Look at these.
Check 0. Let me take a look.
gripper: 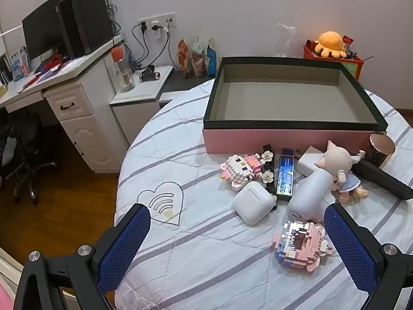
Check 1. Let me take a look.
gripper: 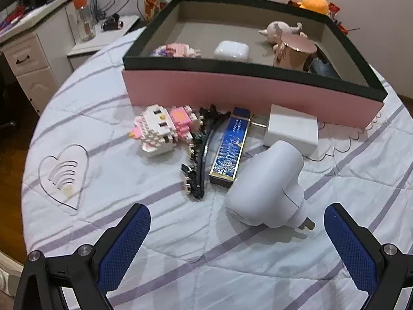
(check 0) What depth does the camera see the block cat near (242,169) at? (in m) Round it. 0.27 m
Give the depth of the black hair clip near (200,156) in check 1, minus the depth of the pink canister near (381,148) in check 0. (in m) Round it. -0.07 m
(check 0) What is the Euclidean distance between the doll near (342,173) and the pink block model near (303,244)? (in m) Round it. 0.10 m
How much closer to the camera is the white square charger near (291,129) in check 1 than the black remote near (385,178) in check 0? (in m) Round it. 0.04 m
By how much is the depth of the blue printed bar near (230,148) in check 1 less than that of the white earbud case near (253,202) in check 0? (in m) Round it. 0.05 m
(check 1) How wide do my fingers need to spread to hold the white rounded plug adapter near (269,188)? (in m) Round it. 0.05 m
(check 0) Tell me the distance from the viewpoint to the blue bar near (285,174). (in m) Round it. 0.27 m
